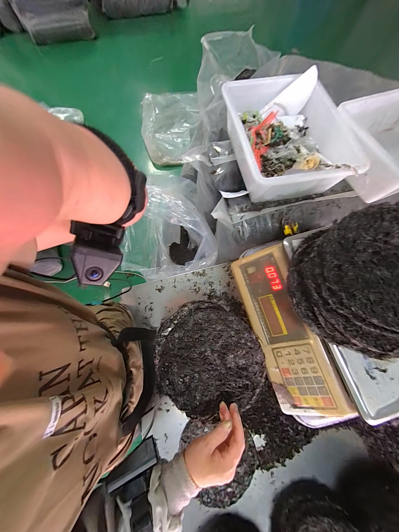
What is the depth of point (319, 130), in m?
0.44
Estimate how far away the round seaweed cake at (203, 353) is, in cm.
34.4
